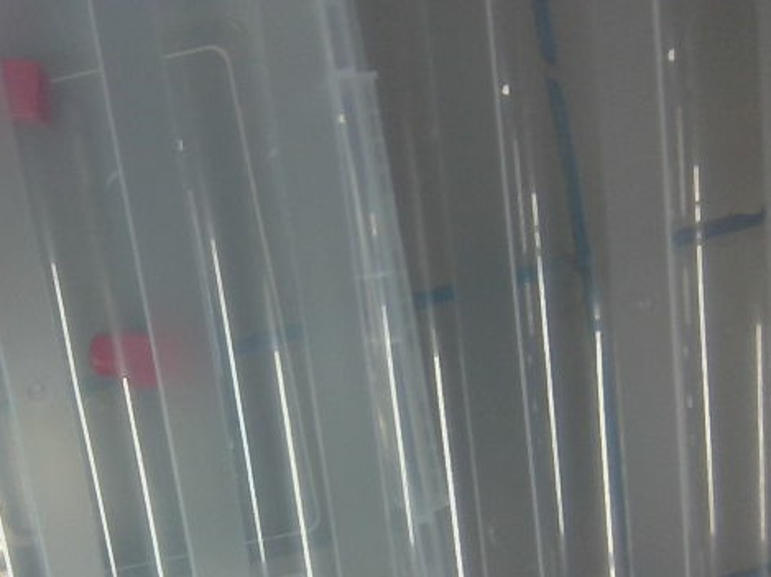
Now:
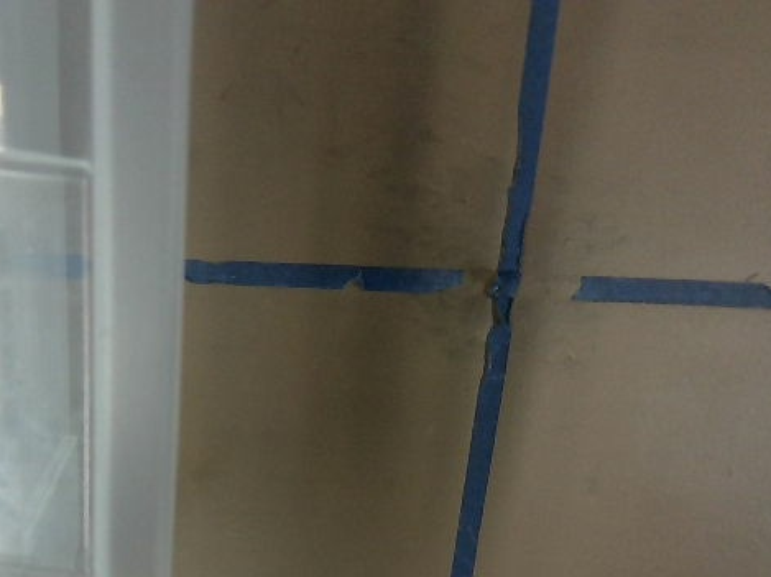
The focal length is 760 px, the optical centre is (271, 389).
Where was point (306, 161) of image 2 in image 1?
[443, 221]
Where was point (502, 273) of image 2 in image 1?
[579, 253]
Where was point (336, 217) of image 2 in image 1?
[469, 249]
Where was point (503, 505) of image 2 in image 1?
[628, 405]
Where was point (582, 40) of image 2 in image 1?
[582, 109]
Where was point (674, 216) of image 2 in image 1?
[669, 189]
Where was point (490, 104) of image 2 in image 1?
[541, 158]
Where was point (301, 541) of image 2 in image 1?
[502, 471]
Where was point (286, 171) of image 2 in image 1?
[432, 230]
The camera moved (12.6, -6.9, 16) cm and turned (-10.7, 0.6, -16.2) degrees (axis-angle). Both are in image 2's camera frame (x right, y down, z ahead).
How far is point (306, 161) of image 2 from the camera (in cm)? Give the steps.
Match in image 1: (443, 221)
Lens distortion: small
Without the rotation = (443, 221) rotated by (10.7, -0.6, 16.2) degrees = (507, 125)
Disparity in x = 507 - 306 = 201 px
Pixels from centre = 507 - 271 = 236 px
Depth = (focal length * move right - pixels from centre * move ahead) / disparity = (760 * 12.6 - 236 * 16) / 201 = (9576 - 3776) / 201 = 5800 / 201 = 28.9 cm
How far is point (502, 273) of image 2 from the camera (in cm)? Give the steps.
Match in image 1: (579, 253)
Lens distortion: small
Without the rotation = (579, 253) rotated by (10.7, -0.6, 16.2) degrees = (629, 199)
Disparity in x = 629 - 502 = 127 px
Pixels from centre = 629 - 271 = 358 px
Depth = (focal length * move right - pixels from centre * move ahead) / disparity = (760 * 12.6 - 358 * 16) / 127 = (9576 - 5728) / 127 = 3848 / 127 = 30.3 cm
